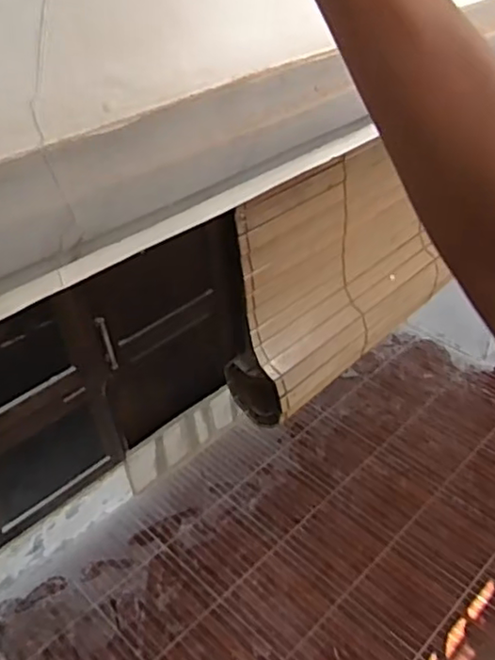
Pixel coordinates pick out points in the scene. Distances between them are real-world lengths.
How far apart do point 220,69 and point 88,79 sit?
4.61 inches

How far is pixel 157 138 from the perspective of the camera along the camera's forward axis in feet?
1.489

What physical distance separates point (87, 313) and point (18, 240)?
2.549m

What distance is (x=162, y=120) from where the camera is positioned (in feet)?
1.499

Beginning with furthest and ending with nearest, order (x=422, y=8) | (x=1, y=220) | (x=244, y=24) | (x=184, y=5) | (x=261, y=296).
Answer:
(x=261, y=296), (x=244, y=24), (x=184, y=5), (x=1, y=220), (x=422, y=8)

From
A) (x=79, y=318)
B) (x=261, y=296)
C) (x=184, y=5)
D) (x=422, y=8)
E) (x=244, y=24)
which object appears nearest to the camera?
(x=422, y=8)

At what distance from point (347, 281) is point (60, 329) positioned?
215.0 centimetres

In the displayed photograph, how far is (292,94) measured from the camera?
522mm

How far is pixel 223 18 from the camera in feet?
1.528

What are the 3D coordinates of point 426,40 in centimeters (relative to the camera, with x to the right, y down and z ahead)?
(7.8, -12.5, 26.8)

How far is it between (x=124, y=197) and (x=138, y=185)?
0.013 m

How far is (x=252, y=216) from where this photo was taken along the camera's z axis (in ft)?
2.328

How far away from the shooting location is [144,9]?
41.6 centimetres

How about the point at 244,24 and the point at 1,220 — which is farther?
the point at 244,24

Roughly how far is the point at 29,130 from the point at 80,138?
0.034 meters

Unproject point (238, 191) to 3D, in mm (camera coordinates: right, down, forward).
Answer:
(-7, -120, 544)

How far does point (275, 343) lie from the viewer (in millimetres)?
826

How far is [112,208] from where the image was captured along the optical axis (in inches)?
17.51

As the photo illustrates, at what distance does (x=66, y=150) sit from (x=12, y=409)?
2.585 m

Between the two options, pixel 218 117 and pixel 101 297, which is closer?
pixel 218 117

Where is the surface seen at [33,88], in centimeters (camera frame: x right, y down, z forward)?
(-12.7, -14.4, 38.6)

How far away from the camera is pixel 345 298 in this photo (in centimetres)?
90.9
